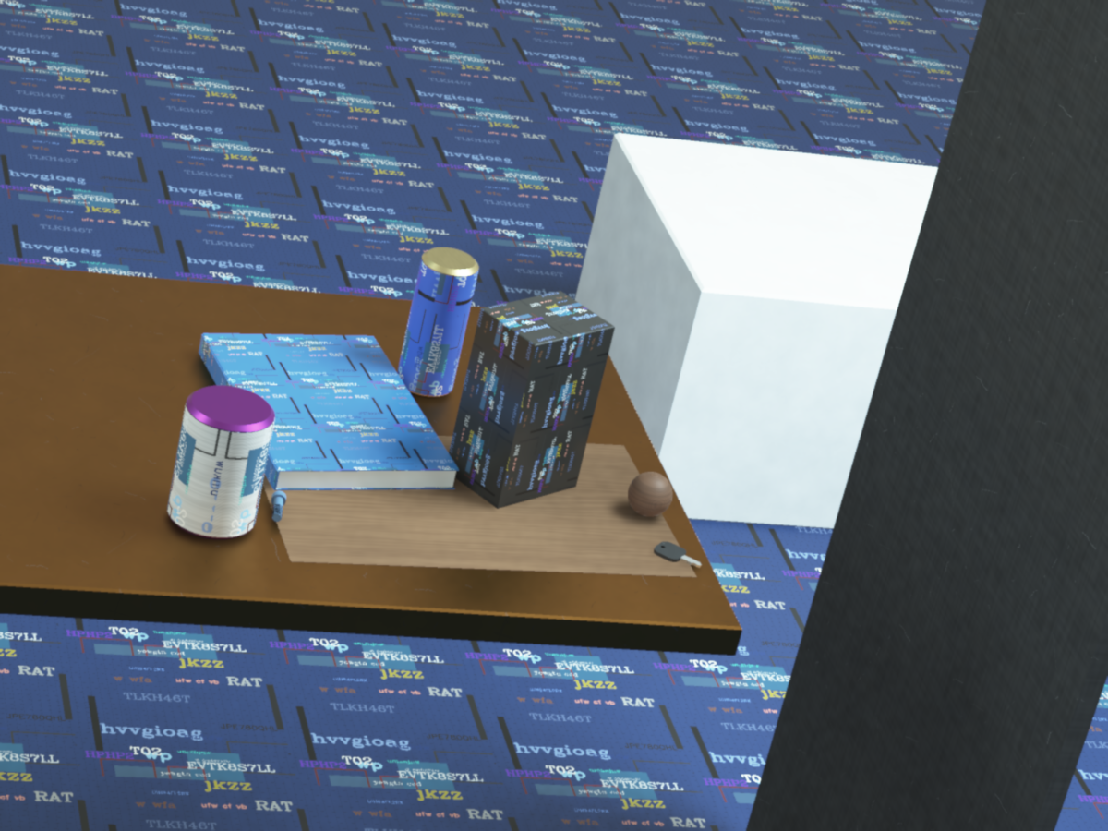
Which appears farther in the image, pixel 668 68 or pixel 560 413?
pixel 668 68

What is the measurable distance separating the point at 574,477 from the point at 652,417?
135.0cm

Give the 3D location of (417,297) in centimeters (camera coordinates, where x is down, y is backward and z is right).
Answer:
(-10.7, -287.7, -12.4)

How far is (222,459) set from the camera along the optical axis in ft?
8.44

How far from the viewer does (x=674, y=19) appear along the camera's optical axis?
5.88m

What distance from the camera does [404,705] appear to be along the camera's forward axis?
364.5 centimetres

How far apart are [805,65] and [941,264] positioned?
2723 millimetres

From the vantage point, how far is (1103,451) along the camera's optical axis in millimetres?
2763

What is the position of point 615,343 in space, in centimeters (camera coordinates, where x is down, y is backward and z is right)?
(-9.8, -433.5, 8.4)

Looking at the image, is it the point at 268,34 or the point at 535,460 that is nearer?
the point at 535,460

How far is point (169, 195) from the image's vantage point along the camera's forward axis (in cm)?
473.4

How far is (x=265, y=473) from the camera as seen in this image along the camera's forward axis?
272.5 cm

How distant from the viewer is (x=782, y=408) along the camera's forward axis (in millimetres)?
4124

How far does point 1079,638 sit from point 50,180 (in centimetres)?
233.0

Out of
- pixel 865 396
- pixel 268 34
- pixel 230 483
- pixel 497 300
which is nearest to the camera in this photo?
pixel 230 483

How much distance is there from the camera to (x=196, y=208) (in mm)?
4714

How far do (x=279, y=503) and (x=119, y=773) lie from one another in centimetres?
84.2
